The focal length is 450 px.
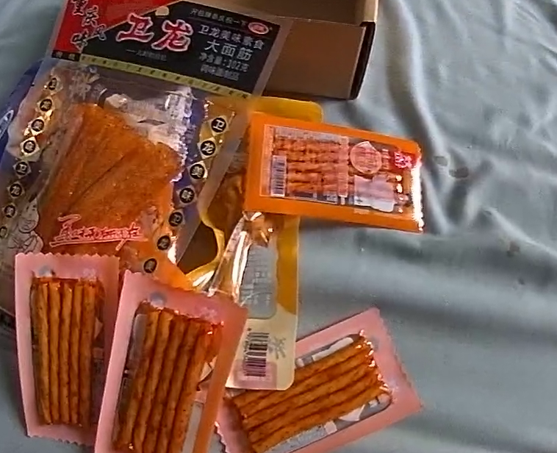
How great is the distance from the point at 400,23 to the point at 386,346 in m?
0.27

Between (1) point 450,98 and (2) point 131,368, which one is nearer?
(2) point 131,368

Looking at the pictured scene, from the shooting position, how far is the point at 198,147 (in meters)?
0.26

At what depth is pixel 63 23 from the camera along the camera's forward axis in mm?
258

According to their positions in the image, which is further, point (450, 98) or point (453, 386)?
point (450, 98)

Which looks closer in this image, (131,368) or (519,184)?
(131,368)

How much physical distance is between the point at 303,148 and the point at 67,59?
16.4cm

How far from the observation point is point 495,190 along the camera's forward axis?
293 mm

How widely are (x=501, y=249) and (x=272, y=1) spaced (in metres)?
0.26

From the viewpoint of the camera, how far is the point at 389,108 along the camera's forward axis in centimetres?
32.2

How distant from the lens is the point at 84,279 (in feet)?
0.80

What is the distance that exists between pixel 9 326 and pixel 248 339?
15.8 centimetres

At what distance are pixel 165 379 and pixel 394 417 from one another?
0.426ft

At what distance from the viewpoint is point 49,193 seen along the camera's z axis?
10.05 inches

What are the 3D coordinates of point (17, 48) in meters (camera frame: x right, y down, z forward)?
(-0.247, -0.186, 0.372)

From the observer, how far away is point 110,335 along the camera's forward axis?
238 millimetres

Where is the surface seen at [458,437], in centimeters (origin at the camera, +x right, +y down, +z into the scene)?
(10.6, 11.9, 23.5)

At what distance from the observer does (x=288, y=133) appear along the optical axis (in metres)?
0.28

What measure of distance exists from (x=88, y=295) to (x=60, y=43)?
0.17 metres

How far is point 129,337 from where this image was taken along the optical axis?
232 mm

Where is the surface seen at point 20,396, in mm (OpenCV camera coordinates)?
(-168, 98, 249)
